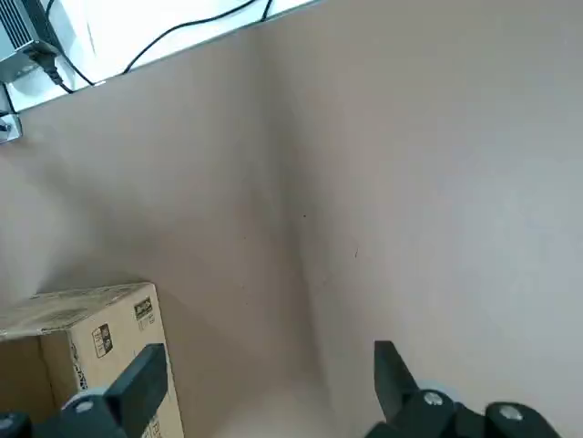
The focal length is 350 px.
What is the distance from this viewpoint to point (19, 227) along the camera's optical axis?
0.617 meters

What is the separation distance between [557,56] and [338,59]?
30.5cm

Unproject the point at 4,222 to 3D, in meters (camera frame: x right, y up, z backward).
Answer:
(-0.511, -0.003, -0.620)

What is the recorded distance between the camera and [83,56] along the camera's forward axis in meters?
0.579

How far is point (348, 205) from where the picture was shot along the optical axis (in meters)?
0.546

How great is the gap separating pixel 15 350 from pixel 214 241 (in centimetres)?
40.2

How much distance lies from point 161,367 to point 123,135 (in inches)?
21.10

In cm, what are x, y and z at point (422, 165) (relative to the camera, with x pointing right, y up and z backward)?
(19.4, 8.2, -52.6)

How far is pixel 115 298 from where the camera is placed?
508mm

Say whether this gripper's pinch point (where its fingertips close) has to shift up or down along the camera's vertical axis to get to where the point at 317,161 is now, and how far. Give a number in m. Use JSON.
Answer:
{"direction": "up", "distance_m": 0.146}

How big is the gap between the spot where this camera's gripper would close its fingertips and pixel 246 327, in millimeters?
451

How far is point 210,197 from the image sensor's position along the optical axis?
57.1 centimetres

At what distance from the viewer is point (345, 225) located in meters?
0.549

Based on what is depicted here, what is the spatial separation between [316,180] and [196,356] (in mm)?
360

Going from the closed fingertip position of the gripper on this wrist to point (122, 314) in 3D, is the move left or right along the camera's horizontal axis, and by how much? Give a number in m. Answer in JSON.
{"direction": "left", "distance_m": 0.234}

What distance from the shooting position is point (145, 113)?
57.2 centimetres

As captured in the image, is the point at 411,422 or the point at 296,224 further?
the point at 296,224

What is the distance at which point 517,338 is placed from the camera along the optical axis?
532 mm

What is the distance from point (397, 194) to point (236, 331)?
342mm

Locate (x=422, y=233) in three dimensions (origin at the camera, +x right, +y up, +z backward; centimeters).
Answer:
(19.7, -1.9, -53.5)

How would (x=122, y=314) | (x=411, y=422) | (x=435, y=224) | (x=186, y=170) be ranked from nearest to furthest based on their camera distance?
(x=411, y=422) → (x=122, y=314) → (x=435, y=224) → (x=186, y=170)

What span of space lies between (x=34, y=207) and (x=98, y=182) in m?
0.132

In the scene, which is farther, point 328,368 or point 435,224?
point 328,368

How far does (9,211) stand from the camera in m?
0.617

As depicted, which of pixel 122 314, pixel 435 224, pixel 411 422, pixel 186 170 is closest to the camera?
pixel 411 422

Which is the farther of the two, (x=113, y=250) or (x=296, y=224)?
(x=113, y=250)

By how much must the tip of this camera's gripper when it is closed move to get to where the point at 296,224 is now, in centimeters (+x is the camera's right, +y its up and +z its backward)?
(1.5, 4.8, -40.3)
